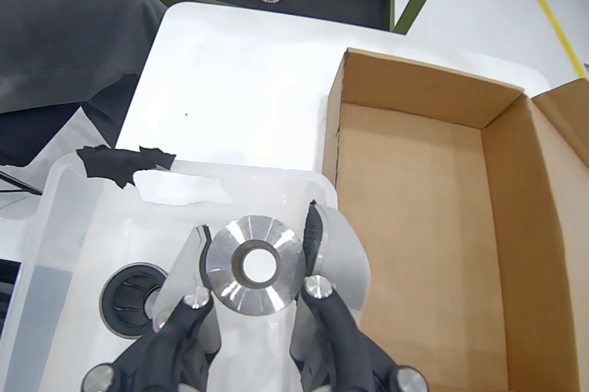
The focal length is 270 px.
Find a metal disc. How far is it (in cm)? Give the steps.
Position in the image: (252, 232)
Endpoints: (255, 215), (255, 315)
Size in pixels = 315 - 215 = 100 px
True size: about 4.1 cm
Distance = focal length * true size / size in pixels = 270 * 4.1 / 100 = 11.1 cm
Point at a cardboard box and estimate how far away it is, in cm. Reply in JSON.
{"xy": [490, 207], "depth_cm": 30.7}
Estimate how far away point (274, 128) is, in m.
0.325
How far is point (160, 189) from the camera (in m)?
0.221
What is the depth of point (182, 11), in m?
0.374
